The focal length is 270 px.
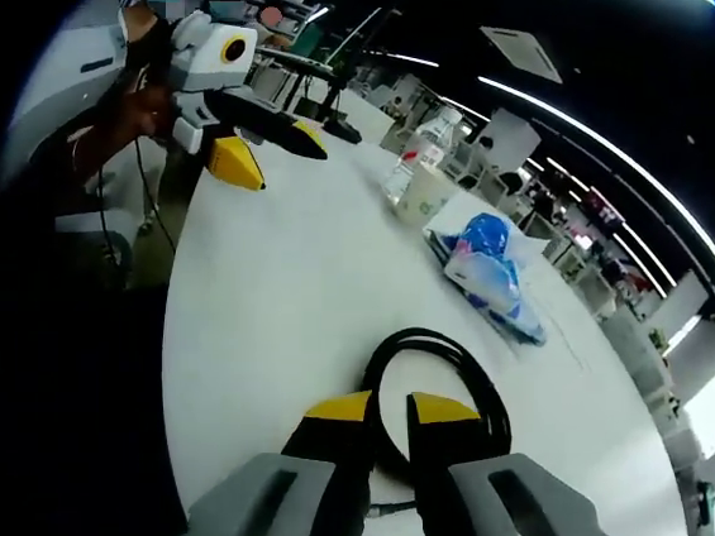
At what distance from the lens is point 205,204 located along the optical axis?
0.216 meters

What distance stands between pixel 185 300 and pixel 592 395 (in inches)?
23.29

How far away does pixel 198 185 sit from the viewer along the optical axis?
8.99 inches

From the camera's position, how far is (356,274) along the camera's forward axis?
0.247m

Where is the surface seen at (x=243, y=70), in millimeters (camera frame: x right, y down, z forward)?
(-114, -188, 189)

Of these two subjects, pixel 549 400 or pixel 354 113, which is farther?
pixel 354 113

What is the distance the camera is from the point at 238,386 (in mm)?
126

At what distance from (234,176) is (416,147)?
29.5 cm

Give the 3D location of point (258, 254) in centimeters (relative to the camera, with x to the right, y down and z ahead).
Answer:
(-7.9, -1.1, 20.6)

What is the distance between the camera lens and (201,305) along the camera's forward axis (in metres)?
0.149

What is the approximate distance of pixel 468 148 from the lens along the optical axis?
314.3 cm

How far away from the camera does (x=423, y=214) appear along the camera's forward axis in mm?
365

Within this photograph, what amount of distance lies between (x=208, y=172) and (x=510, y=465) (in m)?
0.331

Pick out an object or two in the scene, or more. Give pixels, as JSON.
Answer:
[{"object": "coiled black cable", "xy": [444, 372]}]

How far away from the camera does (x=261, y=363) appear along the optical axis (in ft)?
0.470

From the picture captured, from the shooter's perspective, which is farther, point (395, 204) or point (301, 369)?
point (395, 204)

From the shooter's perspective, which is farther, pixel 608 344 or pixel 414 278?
pixel 608 344

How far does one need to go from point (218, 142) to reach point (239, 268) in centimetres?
9.4
